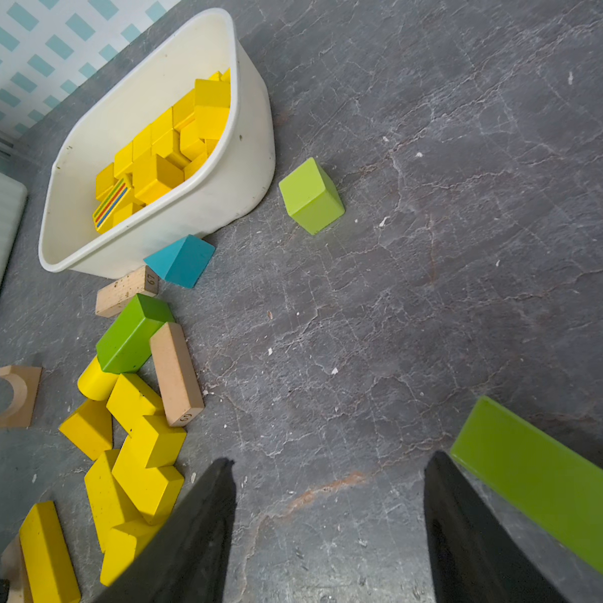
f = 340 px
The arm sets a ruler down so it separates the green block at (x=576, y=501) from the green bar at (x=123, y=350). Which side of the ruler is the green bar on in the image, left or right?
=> Left
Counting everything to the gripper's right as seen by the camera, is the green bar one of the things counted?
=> No
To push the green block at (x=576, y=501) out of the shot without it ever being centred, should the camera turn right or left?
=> Left
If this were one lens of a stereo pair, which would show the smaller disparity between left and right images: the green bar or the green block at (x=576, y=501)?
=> The green bar
